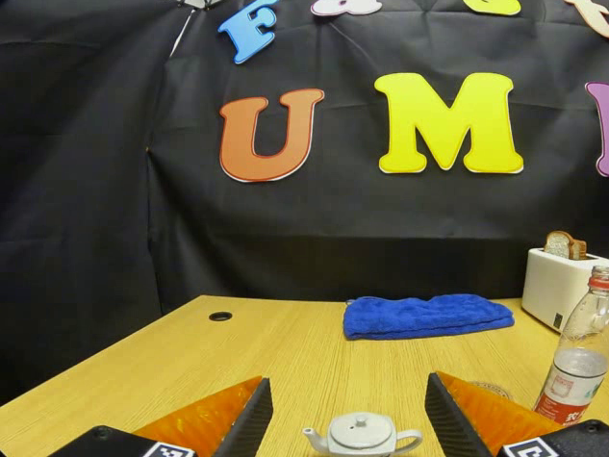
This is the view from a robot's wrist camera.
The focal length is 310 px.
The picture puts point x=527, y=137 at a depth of 526 mm.
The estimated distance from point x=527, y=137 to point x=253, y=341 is 743 mm.
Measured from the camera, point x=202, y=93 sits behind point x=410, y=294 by 197 mm.
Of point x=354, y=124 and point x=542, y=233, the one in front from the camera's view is point x=542, y=233.
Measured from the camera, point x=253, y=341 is 500 mm away.
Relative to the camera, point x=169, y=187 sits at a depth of 841 mm.
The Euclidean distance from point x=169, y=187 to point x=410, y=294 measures 733 mm.
